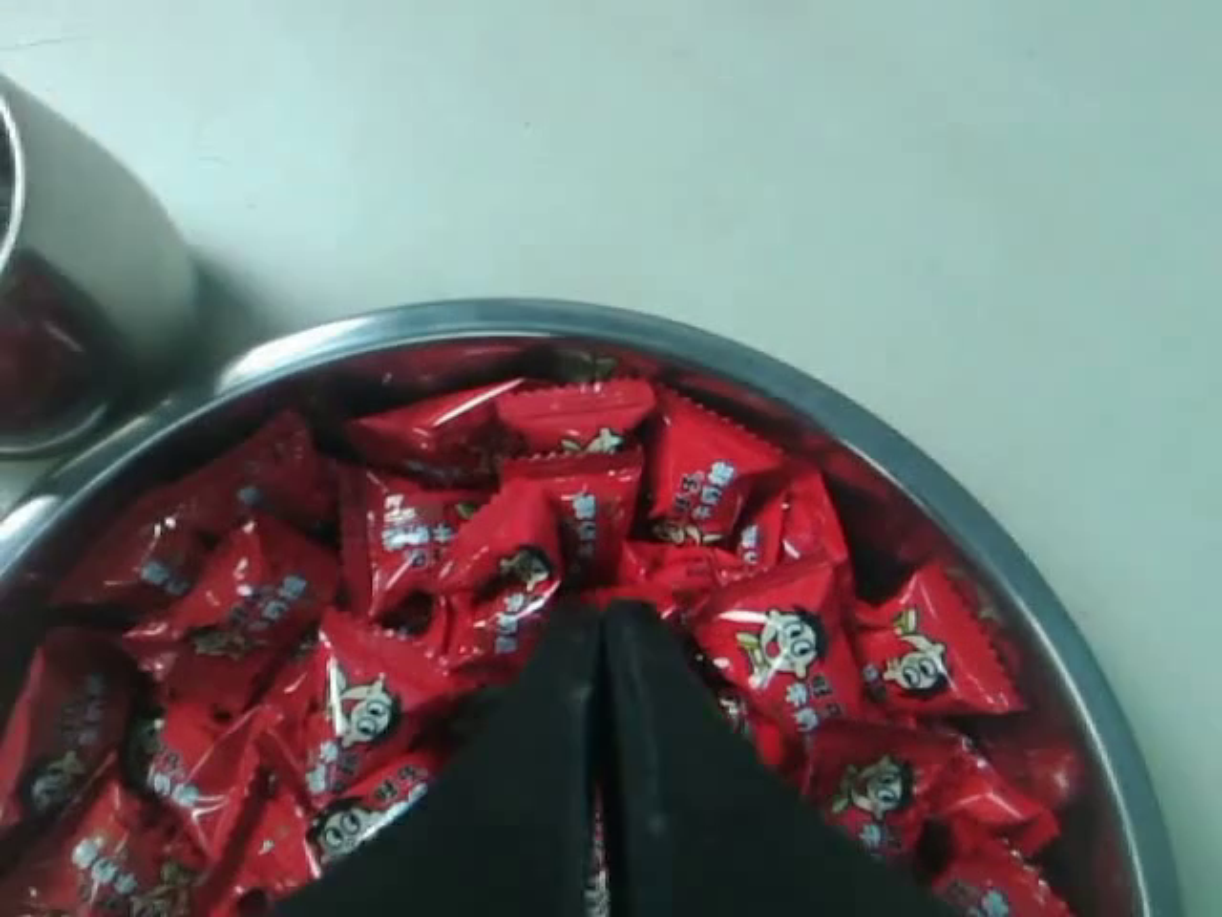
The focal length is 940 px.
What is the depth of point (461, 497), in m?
0.195
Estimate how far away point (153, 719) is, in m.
0.192
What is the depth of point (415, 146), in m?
0.227
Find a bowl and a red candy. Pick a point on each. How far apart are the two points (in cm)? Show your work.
Bowl: pixel (375, 362), depth ≈ 18.3 cm
Red candy: pixel (930, 663), depth ≈ 18.2 cm
Gap in the image plane ≈ 12.2 cm
Depth gap = 18.3 - 18.2 = 0.1 cm
Distance = √(gap in the image plane² + depth gap²) = √(12.2² + 0.1²) = 12.2 cm
